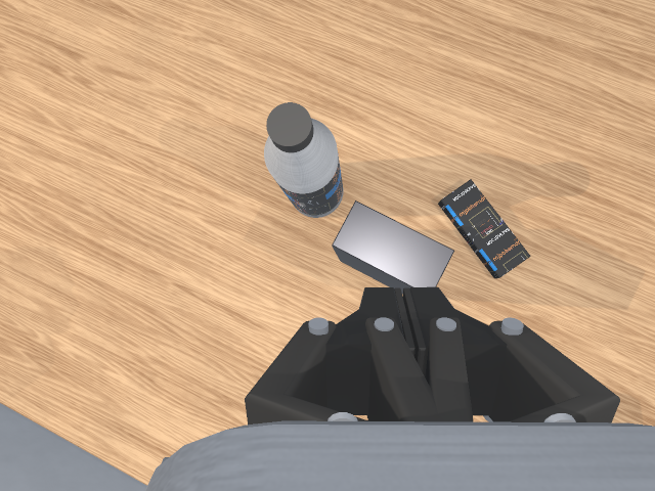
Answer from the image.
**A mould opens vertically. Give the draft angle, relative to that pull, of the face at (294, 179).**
Approximately 23 degrees

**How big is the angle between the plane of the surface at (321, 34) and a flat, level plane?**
Approximately 0 degrees

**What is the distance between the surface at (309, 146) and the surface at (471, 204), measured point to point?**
Approximately 20.5 centimeters

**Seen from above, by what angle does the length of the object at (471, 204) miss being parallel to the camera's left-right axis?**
Approximately 55 degrees

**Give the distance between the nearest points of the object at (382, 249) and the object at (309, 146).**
Approximately 3.2 centimeters

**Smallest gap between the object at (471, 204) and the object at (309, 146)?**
Approximately 9.9 centimeters

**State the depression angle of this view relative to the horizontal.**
Approximately 82 degrees

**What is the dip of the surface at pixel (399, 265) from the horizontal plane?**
Approximately 0 degrees

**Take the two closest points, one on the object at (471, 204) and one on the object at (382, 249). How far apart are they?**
Approximately 4.9 centimeters

